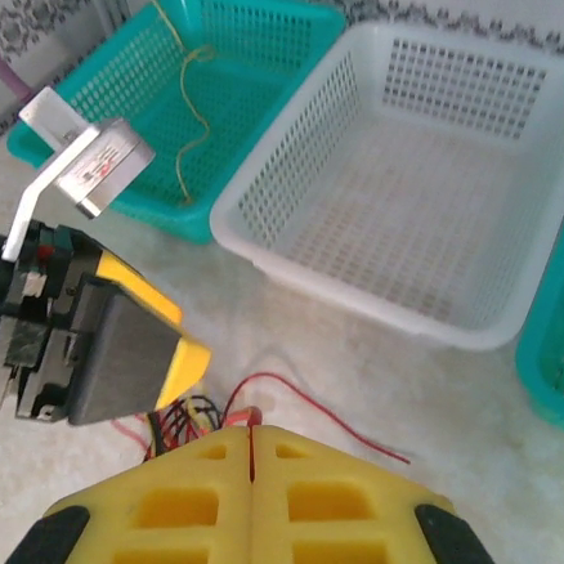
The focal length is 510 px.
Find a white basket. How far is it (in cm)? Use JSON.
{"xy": [402, 196], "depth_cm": 55.6}
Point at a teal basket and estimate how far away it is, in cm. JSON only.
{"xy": [267, 39], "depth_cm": 66.6}
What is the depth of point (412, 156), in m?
0.587
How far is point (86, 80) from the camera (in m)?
0.602
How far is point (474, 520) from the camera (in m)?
0.385
